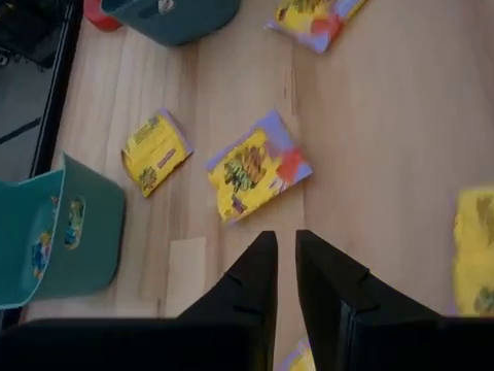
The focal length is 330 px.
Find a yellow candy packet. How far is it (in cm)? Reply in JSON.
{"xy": [156, 149], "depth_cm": 34.7}
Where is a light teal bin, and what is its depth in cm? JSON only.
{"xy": [0, 278], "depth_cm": 39.5}
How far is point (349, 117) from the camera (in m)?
0.250
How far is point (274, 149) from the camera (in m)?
0.262
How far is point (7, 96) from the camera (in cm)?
302.4
